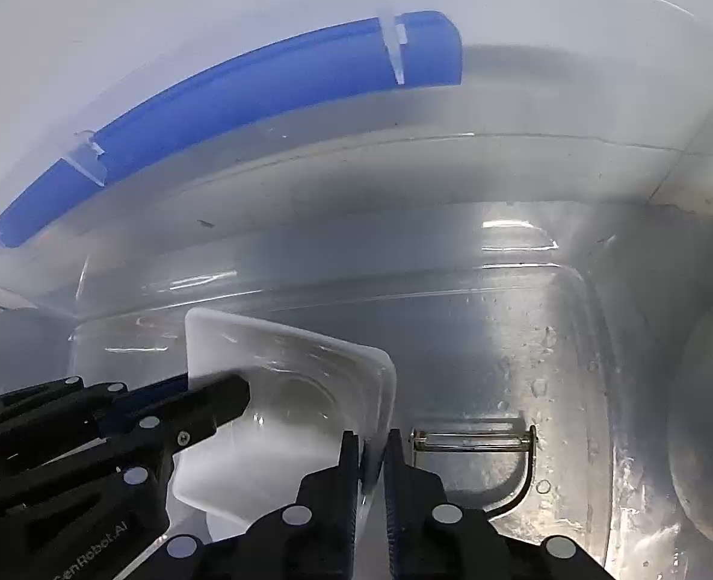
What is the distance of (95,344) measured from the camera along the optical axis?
0.235 meters

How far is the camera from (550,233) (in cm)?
17.3

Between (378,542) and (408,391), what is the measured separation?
0.263 ft

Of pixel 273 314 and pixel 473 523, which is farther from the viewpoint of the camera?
pixel 273 314

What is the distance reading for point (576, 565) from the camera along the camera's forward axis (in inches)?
2.20

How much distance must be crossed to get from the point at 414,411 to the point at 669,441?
14.4 centimetres

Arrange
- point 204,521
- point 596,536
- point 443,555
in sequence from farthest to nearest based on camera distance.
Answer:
1. point 204,521
2. point 596,536
3. point 443,555

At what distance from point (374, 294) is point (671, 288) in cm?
17.0

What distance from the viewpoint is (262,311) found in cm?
20.4

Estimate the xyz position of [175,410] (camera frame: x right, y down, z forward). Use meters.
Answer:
(-0.063, 0.040, 0.112)

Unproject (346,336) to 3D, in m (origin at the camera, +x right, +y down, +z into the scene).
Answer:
(-0.005, 0.024, 0.189)

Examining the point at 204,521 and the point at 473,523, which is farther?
the point at 204,521

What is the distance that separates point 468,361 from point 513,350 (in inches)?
0.93

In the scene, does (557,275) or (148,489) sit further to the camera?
(557,275)

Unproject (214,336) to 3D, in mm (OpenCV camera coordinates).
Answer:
(-57, 18, 141)

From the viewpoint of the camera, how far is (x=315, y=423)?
15.6cm

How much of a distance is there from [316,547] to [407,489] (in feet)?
0.107

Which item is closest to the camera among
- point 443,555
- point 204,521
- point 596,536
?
point 443,555

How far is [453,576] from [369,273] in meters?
0.151

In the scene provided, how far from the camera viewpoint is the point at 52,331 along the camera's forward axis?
0.253 metres

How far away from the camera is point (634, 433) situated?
0.140m

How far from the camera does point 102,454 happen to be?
9.0 centimetres

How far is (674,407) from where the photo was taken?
135 millimetres
